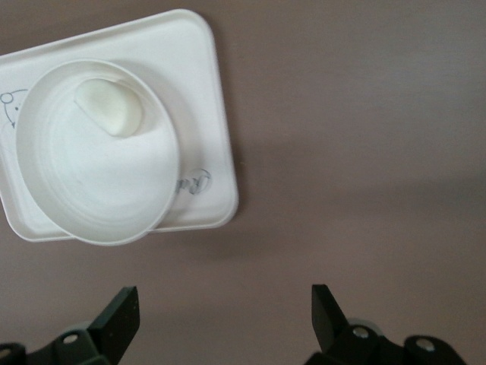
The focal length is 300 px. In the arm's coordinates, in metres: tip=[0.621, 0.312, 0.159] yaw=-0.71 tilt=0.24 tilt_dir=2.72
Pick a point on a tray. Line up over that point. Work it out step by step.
Tray: pixel (168, 49)
Where the gripper would land: (266, 214)
Gap right in the image: about -0.099 m
Gap up in the image: about 0.170 m
Image right, in the arm's axes = (cos(yaw), sin(yaw)) = (cos(-0.71), sin(-0.71)) = (0.758, -0.652)
Image up, in the arm's axes = (-sin(yaw), cos(yaw)) = (0.652, 0.758)
Move = gap right * image right + gap up * image up = -0.099 * (0.758, -0.652) + 0.170 * (0.652, 0.758) = (0.036, 0.193) m
New position = tip + move = (0.621, 0.312) + (0.036, 0.193) = (0.657, 0.505) m
Distance to move = sqrt(0.036^2 + 0.193^2) = 0.196 m
Lined up before the move (within 0.02 m)? 0.196 >= 0.02, so no
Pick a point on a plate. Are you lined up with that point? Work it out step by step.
Plate: pixel (105, 186)
Where the gripper would land: (266, 214)
Gap right in the image: about -0.186 m
Gap up in the image: about 0.026 m
Image right, in the arm's axes = (cos(yaw), sin(yaw)) = (cos(-0.71), sin(-0.71)) = (0.758, -0.652)
Image up, in the arm's axes = (-sin(yaw), cos(yaw)) = (0.652, 0.758)
Move = gap right * image right + gap up * image up = -0.186 * (0.758, -0.652) + 0.026 * (0.652, 0.758) = (-0.124, 0.141) m
New position = tip + move = (0.621, 0.312) + (-0.124, 0.141) = (0.497, 0.453) m
Distance to move = sqrt((-0.124)^2 + 0.141^2) = 0.188 m
Lined up (within 0.02 m)? 0.188 >= 0.02, so no
